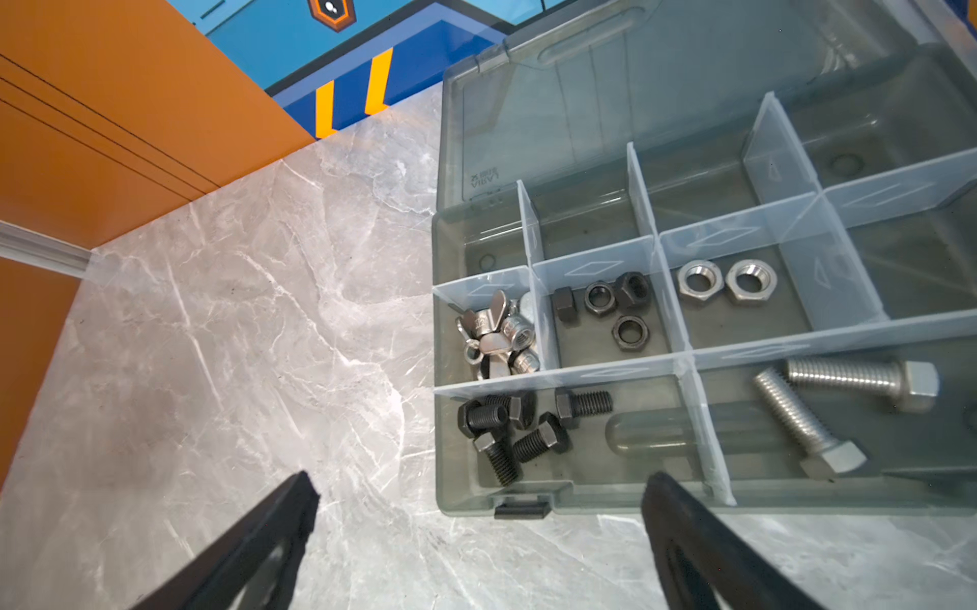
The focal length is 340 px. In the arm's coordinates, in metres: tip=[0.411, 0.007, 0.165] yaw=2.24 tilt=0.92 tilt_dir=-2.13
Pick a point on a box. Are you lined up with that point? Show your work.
Box: at (444, 476)
Going straight down, the gripper lands at: (566, 462)
Gap right in the image ≈ -0.068 m
Gap up in the image ≈ -0.006 m
Image right, in the arm's axes = (cos(yaw), sin(yaw)) = (cos(2.24), sin(2.24)) = (-0.620, 0.784)
Image up, in the arm's axes = (-sin(yaw), cos(yaw)) = (-0.784, -0.620)
Move = gap right · image right + gap up · image up = -0.068 · (-0.620, 0.784) + (-0.006) · (-0.784, -0.620) = (0.047, -0.050) m
New position = tip + move = (0.411, 0.007) + (0.047, -0.050) = (0.458, -0.043) m
Distance to move = √(0.047² + (-0.050)²) = 0.069 m
Lined up (within 0.02 m)? 0.069 ≥ 0.02, so no
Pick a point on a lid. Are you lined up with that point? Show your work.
Lid: at (687, 79)
Going straight down, the gripper lands at: (566, 462)
Gap right in the image ≈ 0.122 m
Gap up in the image ≈ 0.261 m
Image right, in the arm's axes = (cos(yaw), sin(yaw)) = (cos(2.24), sin(2.24)) = (-0.620, 0.784)
Image up, in the arm's axes = (-sin(yaw), cos(yaw)) = (-0.784, -0.620)
Move = gap right · image right + gap up · image up = 0.122 · (-0.620, 0.784) + 0.261 · (-0.784, -0.620) = (-0.280, -0.066) m
New position = tip + move = (0.411, 0.007) + (-0.280, -0.066) = (0.131, -0.059) m
Distance to move = √((-0.280)² + (-0.066)²) = 0.288 m
Lined up (within 0.02 m)? 0.288 ≥ 0.02, so no
